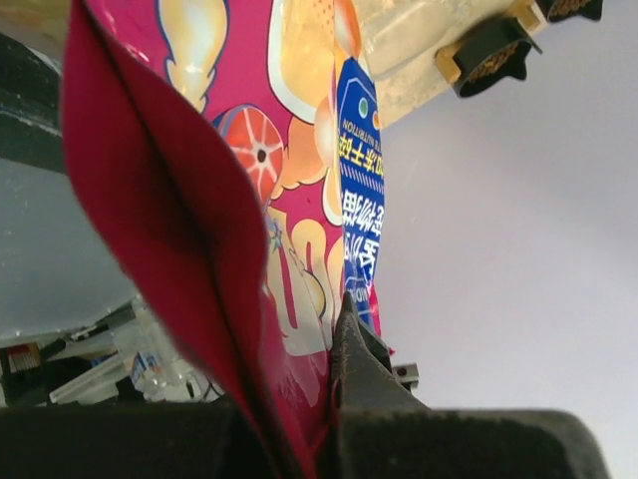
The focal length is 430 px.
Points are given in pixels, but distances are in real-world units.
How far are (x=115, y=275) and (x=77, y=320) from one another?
0.199 metres

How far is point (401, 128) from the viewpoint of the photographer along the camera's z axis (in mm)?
790

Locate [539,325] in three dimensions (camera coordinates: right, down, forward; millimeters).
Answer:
(380, 148, 703)

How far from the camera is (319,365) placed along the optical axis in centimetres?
9.6

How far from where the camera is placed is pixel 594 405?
669mm

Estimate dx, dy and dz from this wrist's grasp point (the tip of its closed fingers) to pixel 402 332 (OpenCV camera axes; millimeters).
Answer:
(147, 144, 620)

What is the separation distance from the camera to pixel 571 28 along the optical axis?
717mm

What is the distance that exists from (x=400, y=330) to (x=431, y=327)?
0.056 meters

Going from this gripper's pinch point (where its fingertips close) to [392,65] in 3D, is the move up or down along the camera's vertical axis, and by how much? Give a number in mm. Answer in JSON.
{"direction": "up", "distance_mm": 262}

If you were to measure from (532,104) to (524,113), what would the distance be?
0.068 feet

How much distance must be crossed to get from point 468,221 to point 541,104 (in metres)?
0.243

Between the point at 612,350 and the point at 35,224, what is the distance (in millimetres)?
851

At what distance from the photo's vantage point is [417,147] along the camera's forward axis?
78.1cm

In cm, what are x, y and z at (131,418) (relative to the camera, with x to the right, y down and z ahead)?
(-1.5, 1.4, 3.6)

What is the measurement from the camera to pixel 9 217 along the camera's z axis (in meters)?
0.478

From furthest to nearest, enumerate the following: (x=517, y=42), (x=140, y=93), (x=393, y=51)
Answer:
1. (x=517, y=42)
2. (x=393, y=51)
3. (x=140, y=93)

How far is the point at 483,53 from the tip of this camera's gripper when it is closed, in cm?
56.5

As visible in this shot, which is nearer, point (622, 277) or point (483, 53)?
point (483, 53)

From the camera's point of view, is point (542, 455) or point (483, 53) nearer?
point (542, 455)

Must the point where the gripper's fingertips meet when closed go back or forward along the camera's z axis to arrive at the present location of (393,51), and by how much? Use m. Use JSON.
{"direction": "forward", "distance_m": 0.395}

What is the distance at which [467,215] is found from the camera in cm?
74.9

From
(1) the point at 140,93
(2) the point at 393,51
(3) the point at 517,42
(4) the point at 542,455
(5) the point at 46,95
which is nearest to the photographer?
(4) the point at 542,455

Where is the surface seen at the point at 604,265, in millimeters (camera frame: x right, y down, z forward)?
(482, 45, 679)

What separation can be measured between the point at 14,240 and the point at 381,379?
1.877 feet

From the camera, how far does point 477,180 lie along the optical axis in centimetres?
74.8

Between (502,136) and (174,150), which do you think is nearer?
(174,150)

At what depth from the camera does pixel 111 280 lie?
0.798 meters
